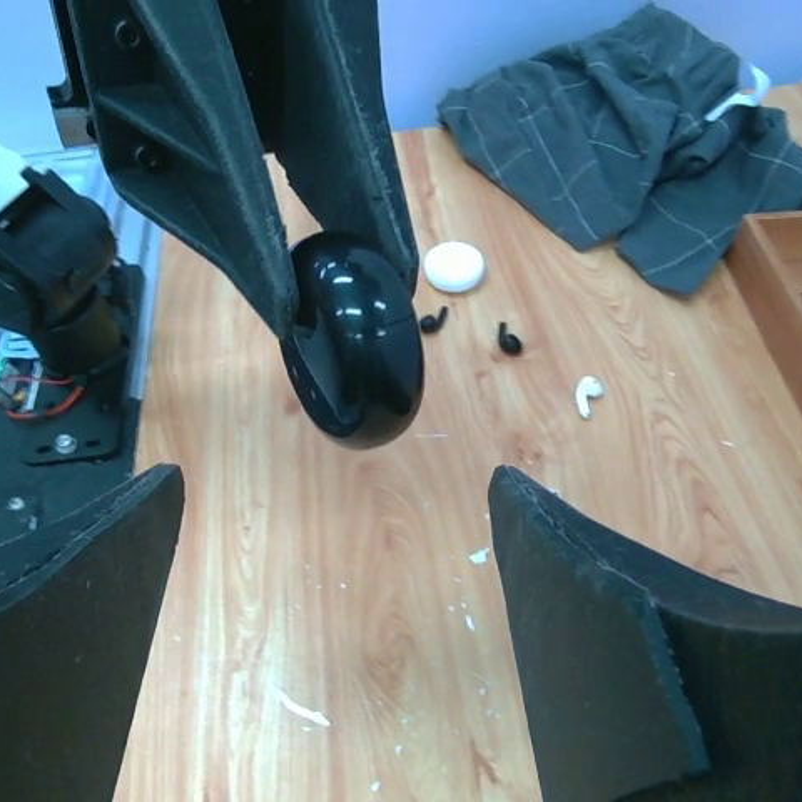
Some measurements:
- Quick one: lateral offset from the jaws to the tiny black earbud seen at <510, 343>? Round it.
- About 12 centimeters to the right, I think.
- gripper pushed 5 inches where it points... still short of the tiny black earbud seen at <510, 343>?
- yep
